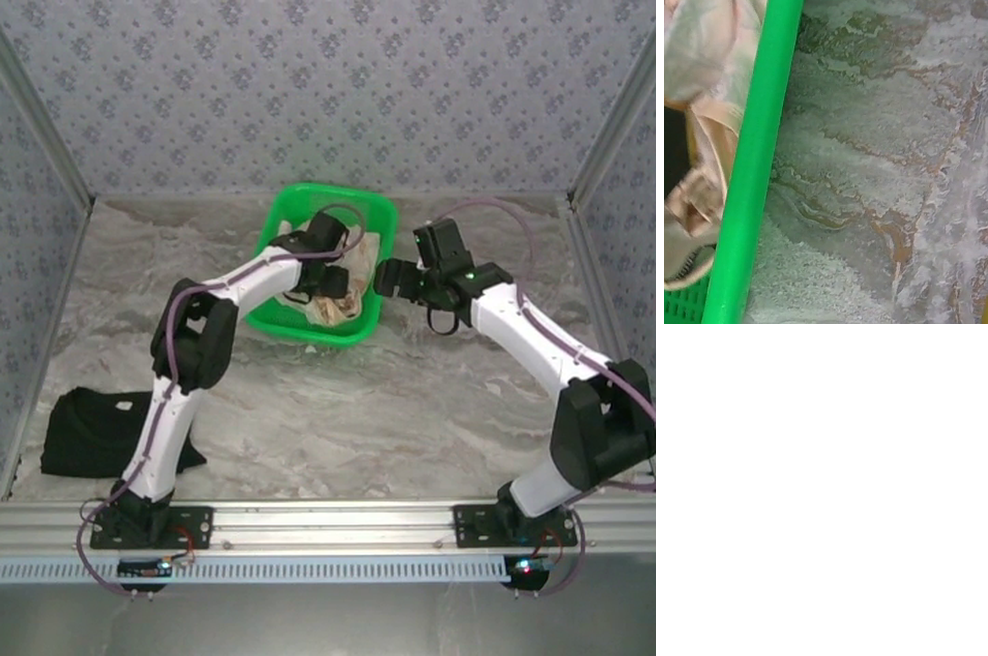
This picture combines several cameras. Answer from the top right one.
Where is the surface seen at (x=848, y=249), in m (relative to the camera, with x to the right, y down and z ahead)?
(0.013, 0.052, 0.243)

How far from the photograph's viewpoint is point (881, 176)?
245 millimetres

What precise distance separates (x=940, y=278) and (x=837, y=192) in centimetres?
7.5

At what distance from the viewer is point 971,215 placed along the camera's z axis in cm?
23.0

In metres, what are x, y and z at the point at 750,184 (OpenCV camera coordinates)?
(-0.031, 0.009, 0.164)

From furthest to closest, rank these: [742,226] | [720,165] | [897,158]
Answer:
[897,158]
[720,165]
[742,226]

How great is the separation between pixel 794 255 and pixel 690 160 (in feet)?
0.281

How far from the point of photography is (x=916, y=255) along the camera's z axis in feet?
0.766

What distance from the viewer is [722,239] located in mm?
161

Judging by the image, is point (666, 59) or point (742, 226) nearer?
point (742, 226)

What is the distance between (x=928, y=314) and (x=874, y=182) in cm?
7.9

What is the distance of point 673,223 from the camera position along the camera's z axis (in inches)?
9.46

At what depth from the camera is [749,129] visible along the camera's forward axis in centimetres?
16.6

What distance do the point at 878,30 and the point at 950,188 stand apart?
0.357 feet

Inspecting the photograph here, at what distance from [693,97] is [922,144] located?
5.63 inches

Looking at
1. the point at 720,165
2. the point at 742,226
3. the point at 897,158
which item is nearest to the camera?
the point at 742,226

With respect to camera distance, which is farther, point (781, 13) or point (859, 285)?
point (859, 285)

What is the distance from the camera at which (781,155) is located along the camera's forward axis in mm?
262

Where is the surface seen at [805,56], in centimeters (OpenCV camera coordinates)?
(-1.4, -7.1, 26.9)

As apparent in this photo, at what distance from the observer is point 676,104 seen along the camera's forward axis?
252 mm

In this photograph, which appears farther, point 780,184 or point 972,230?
point 780,184

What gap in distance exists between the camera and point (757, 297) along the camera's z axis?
25.1 cm

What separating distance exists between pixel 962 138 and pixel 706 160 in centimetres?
15.0
